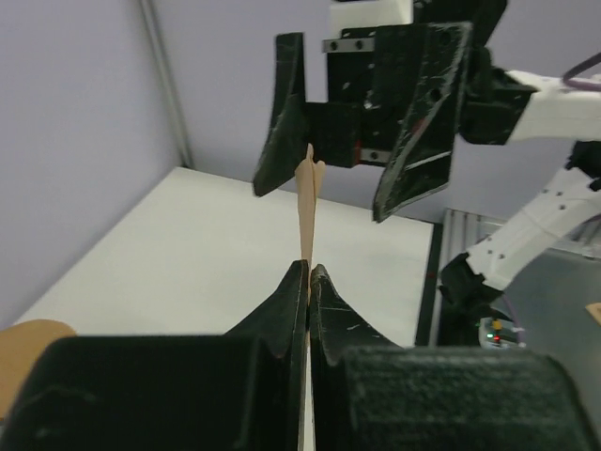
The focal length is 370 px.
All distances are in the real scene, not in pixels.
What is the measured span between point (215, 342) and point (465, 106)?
33.7 centimetres

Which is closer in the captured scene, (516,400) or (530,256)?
(516,400)

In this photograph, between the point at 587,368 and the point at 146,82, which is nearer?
the point at 587,368

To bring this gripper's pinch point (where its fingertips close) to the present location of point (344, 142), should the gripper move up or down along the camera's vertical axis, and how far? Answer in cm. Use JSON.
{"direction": "up", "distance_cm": 8.4}

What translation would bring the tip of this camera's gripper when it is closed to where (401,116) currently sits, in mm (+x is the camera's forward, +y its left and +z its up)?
(113, -68, 98)

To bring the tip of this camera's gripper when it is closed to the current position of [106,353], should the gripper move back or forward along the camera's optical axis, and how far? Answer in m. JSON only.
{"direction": "back", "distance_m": 0.116}

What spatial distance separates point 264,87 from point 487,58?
2.058 ft

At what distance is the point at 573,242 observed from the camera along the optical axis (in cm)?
80.6

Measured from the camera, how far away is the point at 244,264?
0.783m

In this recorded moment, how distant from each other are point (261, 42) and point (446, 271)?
595 millimetres

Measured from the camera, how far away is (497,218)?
2.853 feet

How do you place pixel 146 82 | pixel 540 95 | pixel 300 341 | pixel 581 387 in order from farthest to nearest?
pixel 146 82 → pixel 581 387 → pixel 540 95 → pixel 300 341

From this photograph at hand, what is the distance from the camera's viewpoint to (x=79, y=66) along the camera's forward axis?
69.9 centimetres

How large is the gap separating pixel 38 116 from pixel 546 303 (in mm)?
1001

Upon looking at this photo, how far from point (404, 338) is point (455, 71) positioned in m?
0.534

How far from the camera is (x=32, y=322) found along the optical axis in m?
0.410

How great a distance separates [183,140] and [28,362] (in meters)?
0.750

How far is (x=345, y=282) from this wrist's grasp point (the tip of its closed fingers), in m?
0.610

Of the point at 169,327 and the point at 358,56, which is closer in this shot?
the point at 358,56

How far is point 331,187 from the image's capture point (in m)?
0.968

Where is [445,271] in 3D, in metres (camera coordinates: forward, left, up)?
(0.608, -0.233, -0.075)

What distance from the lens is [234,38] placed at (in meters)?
0.795

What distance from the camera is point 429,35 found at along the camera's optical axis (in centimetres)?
21.4

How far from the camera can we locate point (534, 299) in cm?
70.5

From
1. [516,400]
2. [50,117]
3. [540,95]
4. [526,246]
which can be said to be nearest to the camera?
[516,400]

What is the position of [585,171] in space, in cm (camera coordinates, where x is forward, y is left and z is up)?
(45.6, -35.2, 6.9)

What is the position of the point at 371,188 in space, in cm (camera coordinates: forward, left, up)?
(93.2, -16.8, 9.5)
